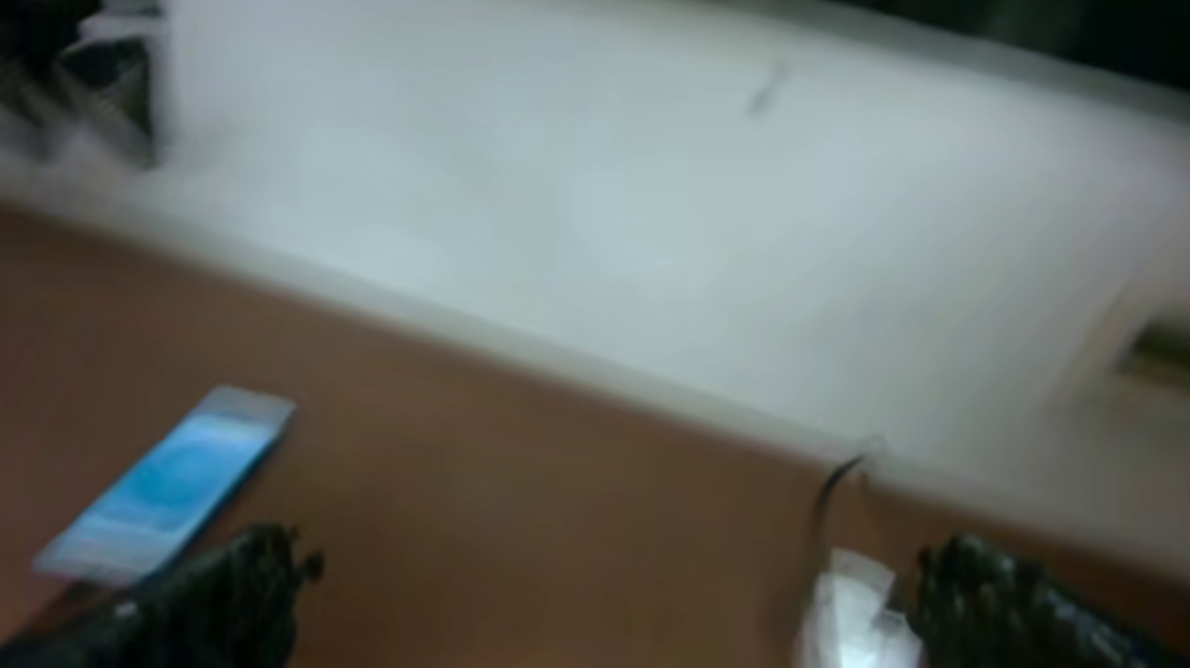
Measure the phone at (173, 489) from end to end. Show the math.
True size ~ 19.9 cm
Opposite edges: (80, 579), (273, 396)
Size in the image = sqrt((273 - 80)**2 + (579 - 396)**2) = 266 px
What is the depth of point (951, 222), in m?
0.579
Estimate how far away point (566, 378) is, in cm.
71.6
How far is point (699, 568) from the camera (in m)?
0.525
